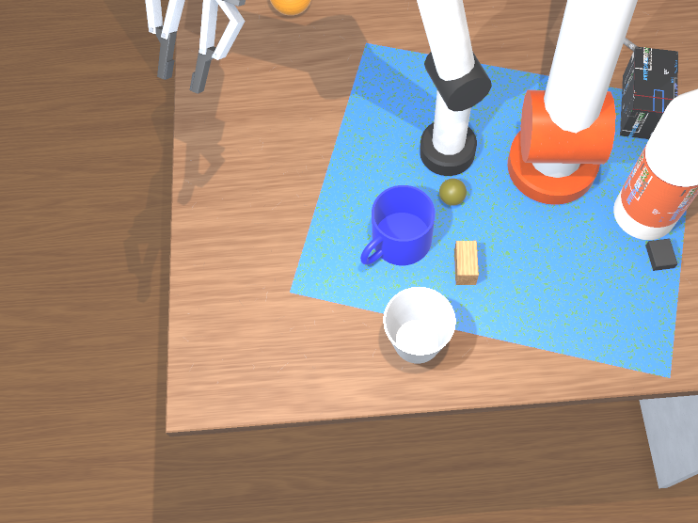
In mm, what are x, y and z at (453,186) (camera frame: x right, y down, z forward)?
(150, -107, 1137)

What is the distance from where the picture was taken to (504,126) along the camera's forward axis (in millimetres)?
1221

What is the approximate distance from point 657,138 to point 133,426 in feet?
4.92

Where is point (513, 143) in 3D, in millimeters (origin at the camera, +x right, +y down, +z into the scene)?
(241, -173, 1170)

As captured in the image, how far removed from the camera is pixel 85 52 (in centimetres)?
249.8

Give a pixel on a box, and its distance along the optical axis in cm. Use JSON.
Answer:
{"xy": [647, 90], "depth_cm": 115.1}

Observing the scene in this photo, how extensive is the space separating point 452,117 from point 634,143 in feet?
1.04

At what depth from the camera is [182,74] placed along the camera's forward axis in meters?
1.29

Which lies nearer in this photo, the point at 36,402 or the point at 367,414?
the point at 367,414

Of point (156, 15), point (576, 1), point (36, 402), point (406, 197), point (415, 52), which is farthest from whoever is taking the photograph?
point (36, 402)

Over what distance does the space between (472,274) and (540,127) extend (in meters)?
0.21

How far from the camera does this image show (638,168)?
104.1 centimetres

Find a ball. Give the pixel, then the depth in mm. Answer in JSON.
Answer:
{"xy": [452, 192], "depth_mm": 1137}

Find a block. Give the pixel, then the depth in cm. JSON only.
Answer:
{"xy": [661, 254], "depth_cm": 110.6}

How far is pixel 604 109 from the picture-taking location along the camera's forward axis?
104.2cm

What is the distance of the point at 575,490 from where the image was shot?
6.246 ft

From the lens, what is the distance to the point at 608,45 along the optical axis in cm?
91.8

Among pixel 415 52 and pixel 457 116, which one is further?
pixel 415 52

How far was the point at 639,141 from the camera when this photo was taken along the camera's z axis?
1200 millimetres

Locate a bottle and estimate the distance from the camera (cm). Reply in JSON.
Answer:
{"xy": [677, 160], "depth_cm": 95.2}

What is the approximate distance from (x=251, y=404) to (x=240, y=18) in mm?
513
